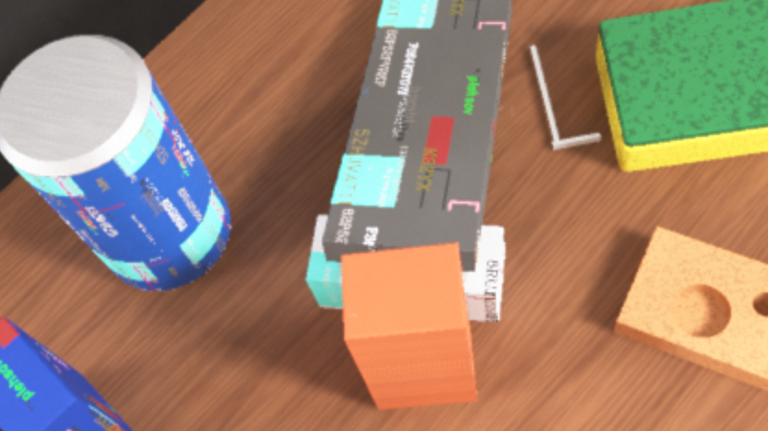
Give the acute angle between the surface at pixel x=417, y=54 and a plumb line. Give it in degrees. 77
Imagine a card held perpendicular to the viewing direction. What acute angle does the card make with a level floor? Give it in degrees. 28
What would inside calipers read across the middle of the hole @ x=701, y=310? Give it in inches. 1.0
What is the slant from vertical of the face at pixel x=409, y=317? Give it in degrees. 90
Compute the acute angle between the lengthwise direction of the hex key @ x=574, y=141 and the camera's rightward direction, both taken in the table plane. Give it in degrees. 82
